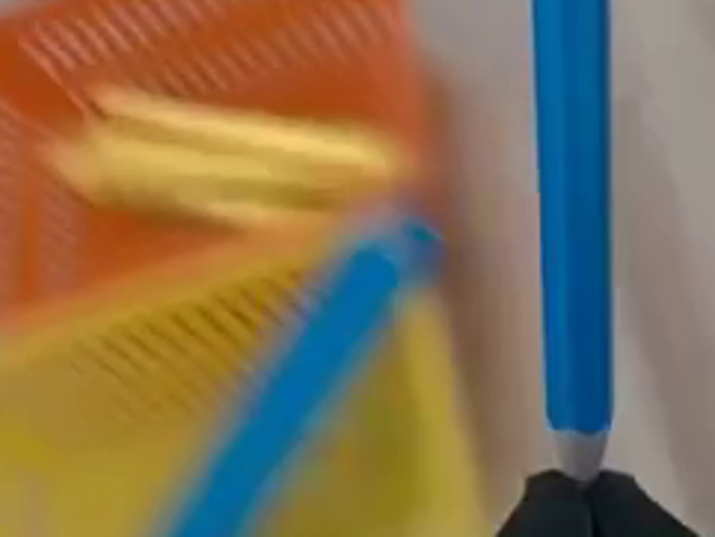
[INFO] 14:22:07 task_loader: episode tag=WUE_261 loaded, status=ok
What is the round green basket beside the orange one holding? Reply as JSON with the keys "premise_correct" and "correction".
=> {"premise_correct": false, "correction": "The basket beside the orange one is yellow, not green, and it does not look round."}
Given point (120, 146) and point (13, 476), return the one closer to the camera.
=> point (13, 476)
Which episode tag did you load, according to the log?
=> The log gives the episode tag as WUE_261.
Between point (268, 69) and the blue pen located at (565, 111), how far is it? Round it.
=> 26 centimeters
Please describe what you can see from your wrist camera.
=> An orange basket with some yellow objects in it sits next to a yellow basket, both blurry, on a pale surface. A long blue object with a pale tip is at the right, just above the dark gripper fingers at the bottom edge. Another blue stick-like object, blurred, slants across the yellow basket.
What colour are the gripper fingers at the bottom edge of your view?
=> The gripper fingers are black.
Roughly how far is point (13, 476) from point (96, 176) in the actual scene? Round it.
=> 10 centimeters
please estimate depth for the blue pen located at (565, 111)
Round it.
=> 10 centimeters
